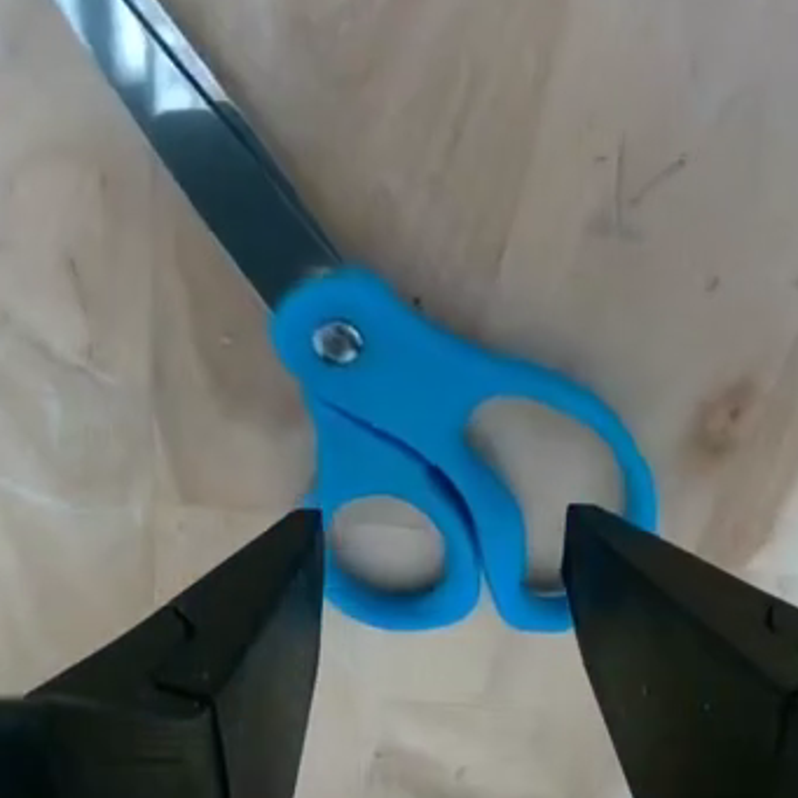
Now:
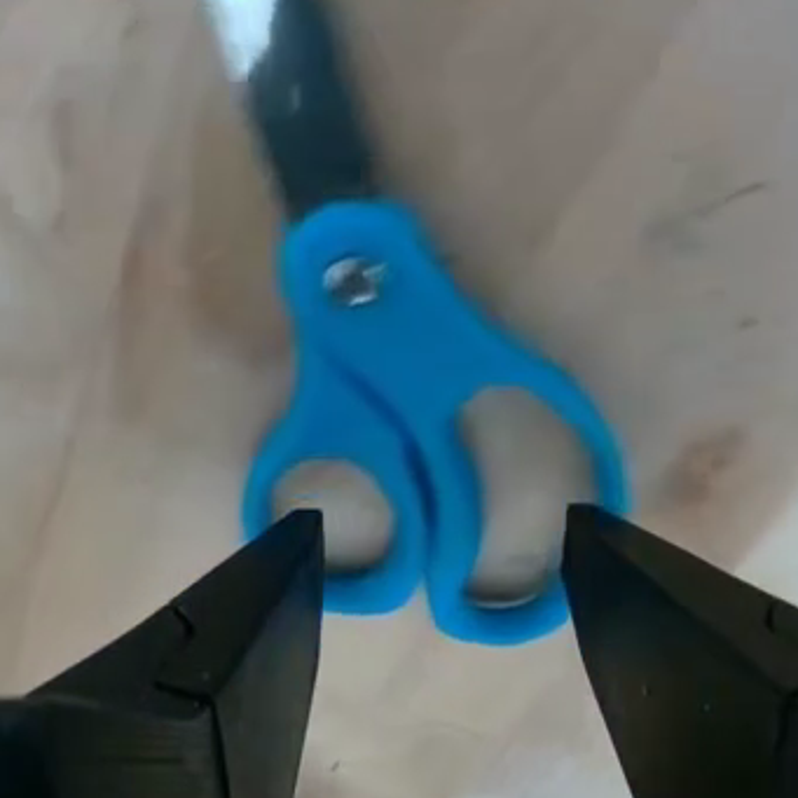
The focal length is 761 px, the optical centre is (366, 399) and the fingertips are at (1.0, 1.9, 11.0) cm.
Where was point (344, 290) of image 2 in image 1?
[331, 352]
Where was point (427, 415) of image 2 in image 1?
[436, 440]
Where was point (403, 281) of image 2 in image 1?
[381, 331]
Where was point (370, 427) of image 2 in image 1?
[393, 461]
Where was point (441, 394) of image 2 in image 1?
[442, 419]
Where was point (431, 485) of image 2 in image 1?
[463, 499]
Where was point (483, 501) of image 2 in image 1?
[518, 503]
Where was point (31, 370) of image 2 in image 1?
[101, 477]
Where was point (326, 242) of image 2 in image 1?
[305, 316]
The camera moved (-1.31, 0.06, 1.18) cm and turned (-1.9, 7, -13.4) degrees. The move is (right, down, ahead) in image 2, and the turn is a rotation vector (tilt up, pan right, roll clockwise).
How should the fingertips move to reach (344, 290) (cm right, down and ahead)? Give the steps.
In image 1: (331, 352)
Lens distortion: small
With the camera's turn undone = (331, 352) rotated by (1.9, -7, 13.4) degrees = (253, 308)
Parallax in x = 253 − 344 = -91 px
Pixels from centre = 253 − 366 = -113 px
Depth = (focal length × move right − pixels from centre × move ahead) / parallax = (761 × (-1.31) − (-113) × 1.18) / (-91) = (-996.91 − (-133.34)) / (-91) = -863.57 / (-91) = 9.5 cm
Right of the camera = (x − centre x) × depth / focal length = (344 − 366) × 9.5 / 761 = -0.3 cm
Down from the camera = (y − centre y) × depth / focal length = (290 − 399) × 9.5 / 761 = -1.4 cm
From the fingertips = (right, down, depth) − fingertips = (-0.3, -1.4, 9.5) − (1.0, 1.9, 11.0) = (-1.3, -3.3, -1.5) cm
Between the fingers? no
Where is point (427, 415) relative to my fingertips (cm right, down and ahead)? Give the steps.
In image 1: (436, 440)
Lens distortion: small
With the camera's turn undone = (436, 440) rotated by (1.9, -7, 13.4) degrees = (335, 419)
Parallax in x = 335 − 427 = -92 px
Pixels from centre = 335 − 366 = -31 px
Depth = (focal length × move right − pixels from centre × move ahead) / parallax = (761 × (-1.31) − (-31) × 1.18) / (-92) = (-996.91 − (-36.58)) / (-92) = -960.33 / (-92) = 10.4 cm
Right of the camera = (x − centre x) × depth / focal length = (427 − 366) × 10.4 / 761 = 0.8 cm
Down from the camera = (y − centre y) × depth / focal length = (415 − 399) × 10.4 / 761 = 0.2 cm
From the fingertips = (right, down, depth) − fingertips = (0.8, 0.2, 10.4) − (1.0, 1.9, 11.0) = (-0.2, -1.7, -0.6) cm
Between the fingers? maybe
